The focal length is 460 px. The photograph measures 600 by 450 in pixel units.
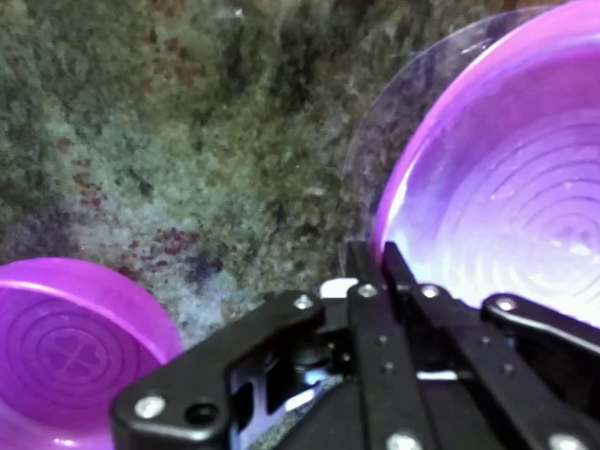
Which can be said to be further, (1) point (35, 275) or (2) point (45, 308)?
(2) point (45, 308)

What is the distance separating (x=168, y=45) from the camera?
16.3 cm

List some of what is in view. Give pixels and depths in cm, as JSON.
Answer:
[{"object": "purple bowl", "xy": [71, 356], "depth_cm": 20.0}, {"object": "purple plate", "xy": [547, 207], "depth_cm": 17.7}]

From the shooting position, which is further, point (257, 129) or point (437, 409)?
point (257, 129)

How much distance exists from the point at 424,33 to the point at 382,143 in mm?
41

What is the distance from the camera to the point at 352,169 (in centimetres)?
18.3

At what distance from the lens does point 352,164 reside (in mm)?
182

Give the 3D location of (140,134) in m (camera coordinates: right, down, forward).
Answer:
(-0.061, -0.034, 0.173)

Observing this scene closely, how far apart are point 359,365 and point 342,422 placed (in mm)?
11

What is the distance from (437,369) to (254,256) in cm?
10.2

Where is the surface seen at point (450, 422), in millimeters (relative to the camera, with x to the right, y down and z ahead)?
(27, 36, 85)

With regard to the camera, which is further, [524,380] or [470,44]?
[470,44]

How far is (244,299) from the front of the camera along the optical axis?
200 mm

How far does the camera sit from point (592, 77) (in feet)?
0.519

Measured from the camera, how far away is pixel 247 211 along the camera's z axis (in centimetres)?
18.6

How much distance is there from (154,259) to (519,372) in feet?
0.476

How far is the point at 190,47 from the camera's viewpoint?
6.42 inches

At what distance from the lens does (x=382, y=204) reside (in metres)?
0.170
